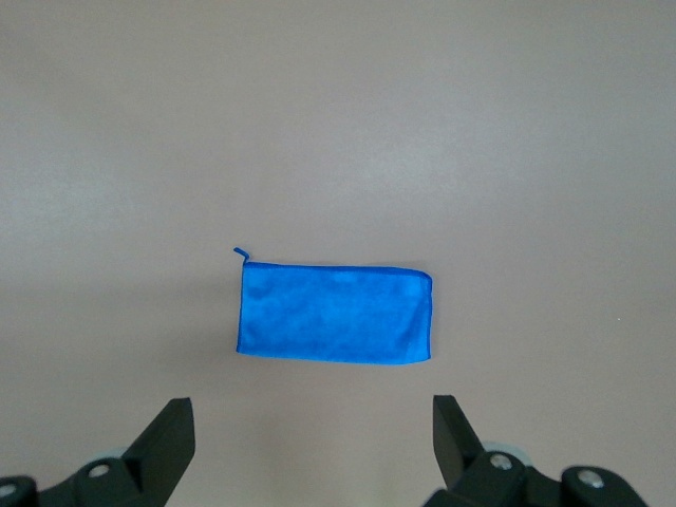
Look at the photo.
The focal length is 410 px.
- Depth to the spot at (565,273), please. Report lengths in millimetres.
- Roughly 612 millimetres from the viewpoint.
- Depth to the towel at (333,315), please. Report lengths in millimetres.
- Roughly 632 millimetres from the viewpoint.
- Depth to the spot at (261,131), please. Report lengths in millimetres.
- Roughly 603 millimetres from the viewpoint.
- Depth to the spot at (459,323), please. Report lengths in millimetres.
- Roughly 627 millimetres from the viewpoint.
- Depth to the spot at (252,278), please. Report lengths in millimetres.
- Roughly 628 millimetres from the viewpoint.
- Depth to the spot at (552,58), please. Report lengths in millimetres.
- Roughly 577 millimetres from the viewpoint.
